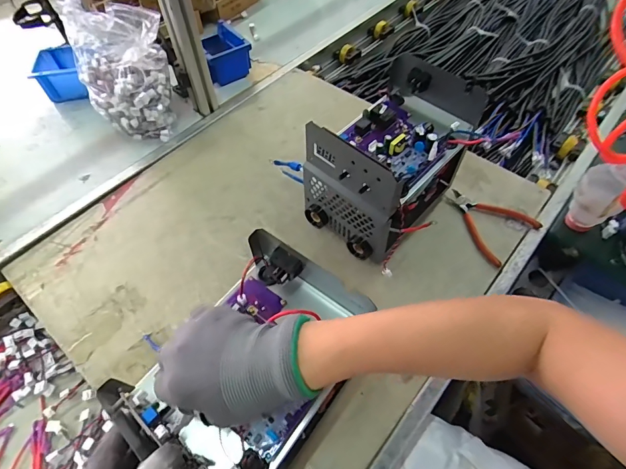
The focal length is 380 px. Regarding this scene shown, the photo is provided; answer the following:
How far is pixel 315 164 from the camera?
527 millimetres

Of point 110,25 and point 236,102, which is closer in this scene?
point 110,25

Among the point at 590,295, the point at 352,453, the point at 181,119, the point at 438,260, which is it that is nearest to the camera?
the point at 352,453

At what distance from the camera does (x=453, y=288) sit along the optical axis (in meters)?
0.56

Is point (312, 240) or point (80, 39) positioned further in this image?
point (80, 39)

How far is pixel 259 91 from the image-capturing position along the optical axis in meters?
0.83

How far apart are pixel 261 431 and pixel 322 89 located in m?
0.70

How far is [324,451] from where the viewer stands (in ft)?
1.50

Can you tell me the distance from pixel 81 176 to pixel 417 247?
2.008 feet

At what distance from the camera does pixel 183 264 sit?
596 millimetres

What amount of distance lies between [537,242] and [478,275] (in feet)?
0.36

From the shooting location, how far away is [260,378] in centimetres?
27.6

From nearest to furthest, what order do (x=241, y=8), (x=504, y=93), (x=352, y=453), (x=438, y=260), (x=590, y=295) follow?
(x=352, y=453) → (x=438, y=260) → (x=590, y=295) → (x=504, y=93) → (x=241, y=8)

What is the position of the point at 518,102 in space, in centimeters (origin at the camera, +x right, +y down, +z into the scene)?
(45.5, -29.3, 85.2)

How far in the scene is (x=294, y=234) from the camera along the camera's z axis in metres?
0.61

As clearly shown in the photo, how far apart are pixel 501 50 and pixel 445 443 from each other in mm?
936

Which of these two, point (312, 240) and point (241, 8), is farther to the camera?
point (241, 8)

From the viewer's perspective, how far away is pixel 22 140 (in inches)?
30.12

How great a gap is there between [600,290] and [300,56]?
0.77m

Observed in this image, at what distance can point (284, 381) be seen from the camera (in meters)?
0.27

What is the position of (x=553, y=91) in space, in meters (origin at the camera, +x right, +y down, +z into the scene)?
(0.568, -0.338, 0.904)

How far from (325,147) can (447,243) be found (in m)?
0.25

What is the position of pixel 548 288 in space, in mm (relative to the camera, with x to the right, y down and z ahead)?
(368, 85, 599)
